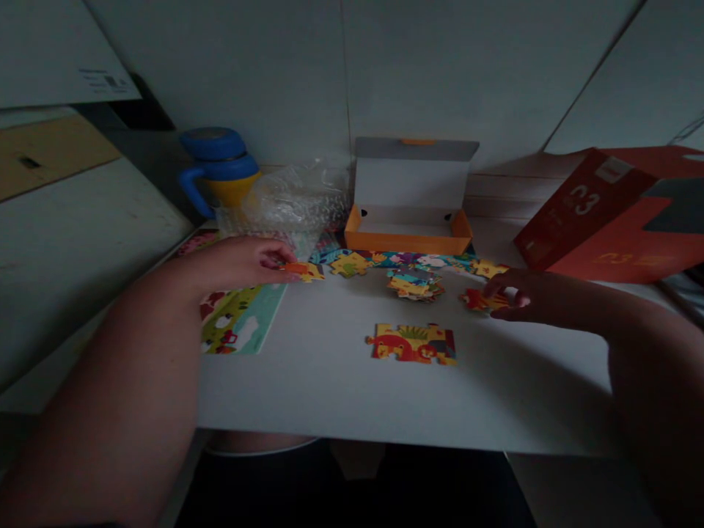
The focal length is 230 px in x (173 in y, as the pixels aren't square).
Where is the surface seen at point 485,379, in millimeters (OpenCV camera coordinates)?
(157, 178, 252)

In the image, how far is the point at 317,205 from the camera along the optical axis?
402mm

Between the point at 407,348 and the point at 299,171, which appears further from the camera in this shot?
the point at 299,171

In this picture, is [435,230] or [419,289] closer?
[419,289]

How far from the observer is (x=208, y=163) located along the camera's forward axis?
41.7 cm

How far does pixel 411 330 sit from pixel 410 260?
0.168 metres

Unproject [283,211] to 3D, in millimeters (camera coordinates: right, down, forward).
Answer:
(-105, -109, 368)

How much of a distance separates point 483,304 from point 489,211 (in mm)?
319

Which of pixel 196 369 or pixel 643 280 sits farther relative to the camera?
pixel 643 280

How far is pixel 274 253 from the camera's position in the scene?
360 mm

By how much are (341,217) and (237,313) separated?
28.2 cm

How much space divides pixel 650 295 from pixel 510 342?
0.987 ft

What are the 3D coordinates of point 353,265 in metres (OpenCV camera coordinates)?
(0.004, 0.004, 0.402)

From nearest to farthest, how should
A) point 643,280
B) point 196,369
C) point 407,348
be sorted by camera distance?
point 196,369 < point 407,348 < point 643,280

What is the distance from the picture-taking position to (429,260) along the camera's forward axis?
1.325ft

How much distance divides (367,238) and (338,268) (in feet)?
0.285

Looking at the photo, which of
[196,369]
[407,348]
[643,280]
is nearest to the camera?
[196,369]

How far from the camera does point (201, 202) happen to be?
432mm

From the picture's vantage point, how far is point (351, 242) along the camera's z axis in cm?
40.9

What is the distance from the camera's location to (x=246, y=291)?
1.253 feet

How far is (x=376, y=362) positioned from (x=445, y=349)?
0.092 metres

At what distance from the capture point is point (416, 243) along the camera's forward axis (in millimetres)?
391

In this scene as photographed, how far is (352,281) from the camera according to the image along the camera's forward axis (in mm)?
380
